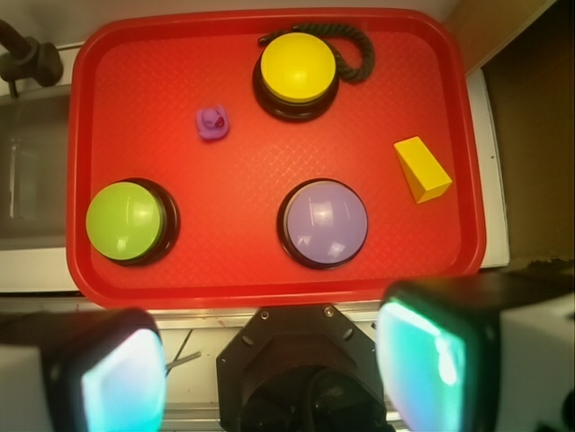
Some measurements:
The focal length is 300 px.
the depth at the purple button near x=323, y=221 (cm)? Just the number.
27.2
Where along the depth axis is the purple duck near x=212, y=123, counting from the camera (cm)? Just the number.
29.4
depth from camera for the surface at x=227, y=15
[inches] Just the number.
11.9
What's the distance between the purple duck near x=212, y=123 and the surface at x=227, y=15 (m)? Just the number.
0.120
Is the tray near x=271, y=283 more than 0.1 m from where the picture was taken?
Yes.
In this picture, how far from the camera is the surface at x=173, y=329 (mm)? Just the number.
303
